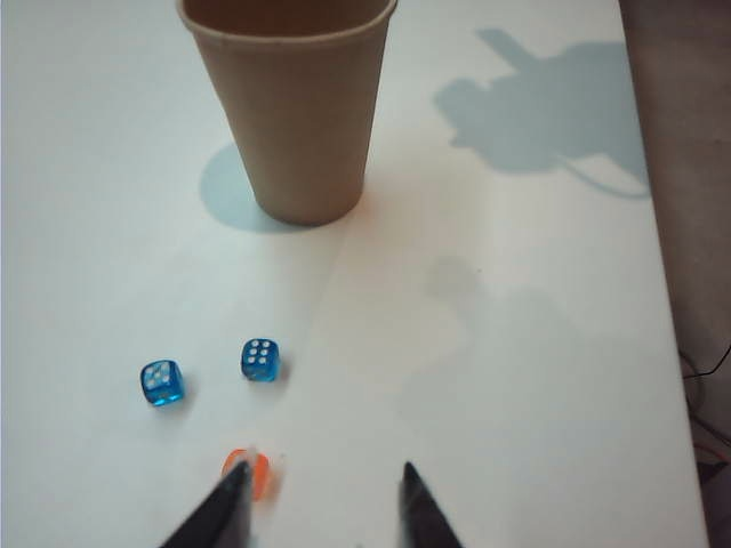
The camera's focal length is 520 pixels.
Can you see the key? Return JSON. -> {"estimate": false}
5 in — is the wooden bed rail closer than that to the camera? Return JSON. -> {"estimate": null}
Locate the cup with one point. Return JSON. -> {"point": [292, 114]}
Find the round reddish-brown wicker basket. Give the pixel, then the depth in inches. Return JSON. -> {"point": null, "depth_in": null}
